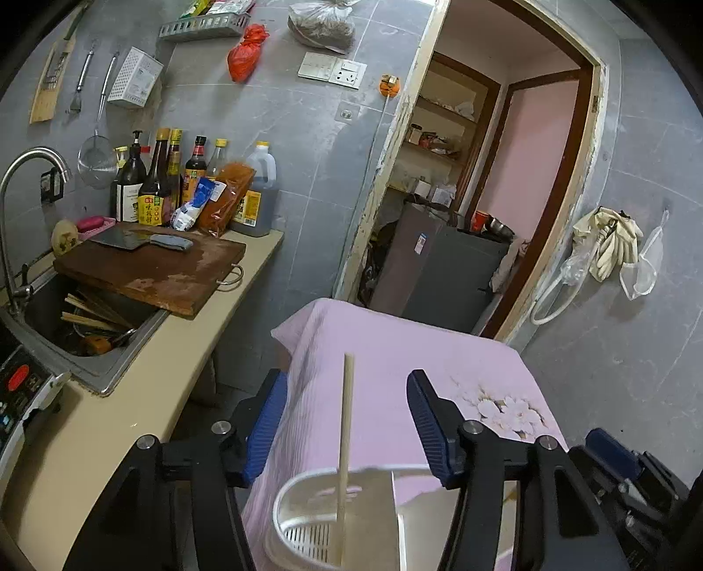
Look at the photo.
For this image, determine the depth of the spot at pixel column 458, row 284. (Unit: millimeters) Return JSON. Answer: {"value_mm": 1285}
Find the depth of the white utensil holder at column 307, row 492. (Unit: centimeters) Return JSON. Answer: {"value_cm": 12.5}
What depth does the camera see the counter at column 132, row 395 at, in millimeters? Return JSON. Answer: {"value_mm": 217}
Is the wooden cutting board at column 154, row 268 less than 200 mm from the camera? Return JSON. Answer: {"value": false}
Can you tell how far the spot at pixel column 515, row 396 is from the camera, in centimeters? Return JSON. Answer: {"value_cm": 43.1}
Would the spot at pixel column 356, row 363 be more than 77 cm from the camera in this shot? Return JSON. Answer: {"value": false}
